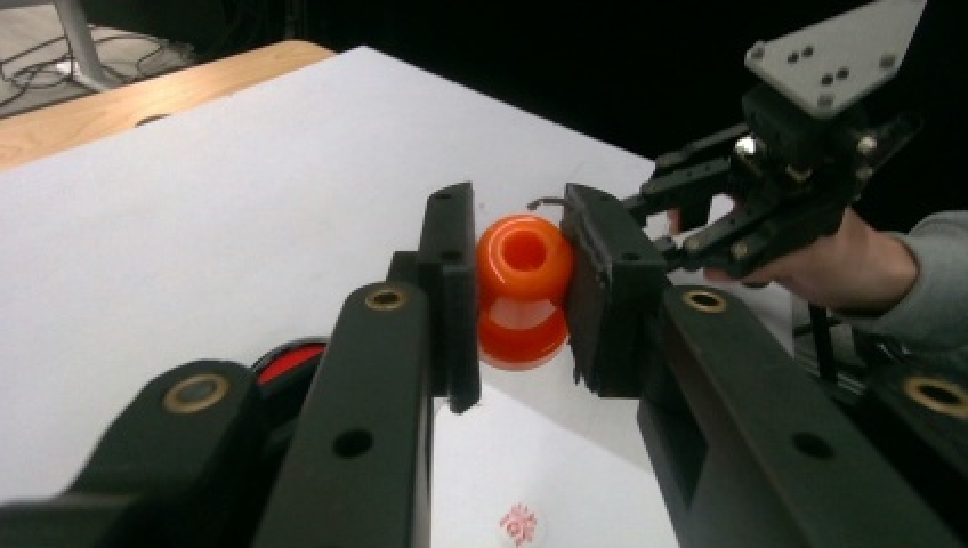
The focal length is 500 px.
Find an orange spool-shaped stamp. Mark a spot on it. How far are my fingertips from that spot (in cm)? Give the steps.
Where the fingertips would meet: at (506, 252), depth ≈ 10.8 cm
Orange spool-shaped stamp: at (526, 256), depth ≈ 10.0 cm
Forward = object depth - fingertip depth = 10.0 - 10.8 = -0.8 cm
Right of the fingertips ≈ 0.4 cm
Down from the fingertips ≈ 0.1 cm
Straight-line distance = √(forward² + right² + down²) = √((-0.8)² + 0.4² + 0.1²) = 0.9 cm
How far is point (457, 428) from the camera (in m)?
0.24
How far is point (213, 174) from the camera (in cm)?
34.8
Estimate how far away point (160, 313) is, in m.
0.26
